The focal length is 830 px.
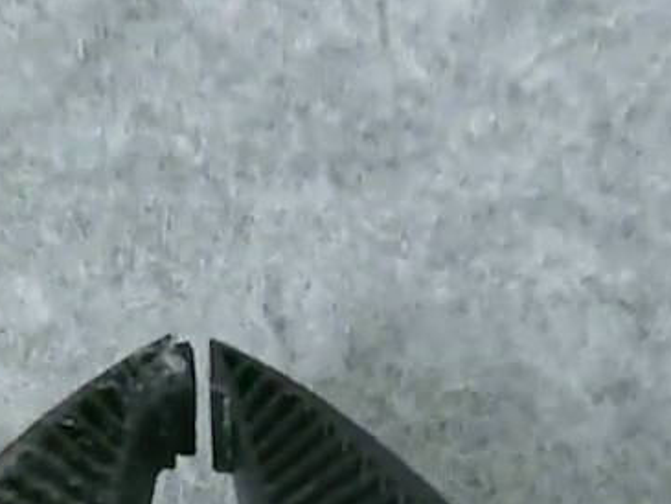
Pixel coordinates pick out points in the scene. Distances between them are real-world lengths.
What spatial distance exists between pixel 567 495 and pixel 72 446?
3.80 inches

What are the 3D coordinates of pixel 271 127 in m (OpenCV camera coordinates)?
(-0.014, -0.026, 0.176)

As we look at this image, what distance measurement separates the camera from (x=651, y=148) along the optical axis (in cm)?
18.6

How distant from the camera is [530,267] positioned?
0.569 ft

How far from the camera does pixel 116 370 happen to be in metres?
0.12

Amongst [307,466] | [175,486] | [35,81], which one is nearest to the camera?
[307,466]

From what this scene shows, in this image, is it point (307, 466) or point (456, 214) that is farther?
point (456, 214)

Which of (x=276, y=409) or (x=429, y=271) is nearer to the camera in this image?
(x=276, y=409)

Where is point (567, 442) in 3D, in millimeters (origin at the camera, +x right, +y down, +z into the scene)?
(44, 36, 163)

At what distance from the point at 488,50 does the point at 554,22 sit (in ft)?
0.06

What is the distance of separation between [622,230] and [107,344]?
0.351 feet

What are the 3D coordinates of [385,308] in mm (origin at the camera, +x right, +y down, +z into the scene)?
(10, 11, 167)

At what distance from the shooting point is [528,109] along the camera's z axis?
0.606 ft

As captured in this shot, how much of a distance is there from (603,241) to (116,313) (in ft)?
0.33

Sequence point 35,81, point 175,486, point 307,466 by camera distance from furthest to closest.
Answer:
point 35,81
point 175,486
point 307,466

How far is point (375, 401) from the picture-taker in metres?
0.16

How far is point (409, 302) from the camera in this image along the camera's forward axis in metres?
0.17

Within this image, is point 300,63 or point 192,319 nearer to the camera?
point 192,319

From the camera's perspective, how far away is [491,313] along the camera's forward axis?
0.555 feet

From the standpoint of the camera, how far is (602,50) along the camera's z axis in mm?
192

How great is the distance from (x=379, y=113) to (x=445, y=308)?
44 mm

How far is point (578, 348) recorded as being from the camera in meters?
0.17
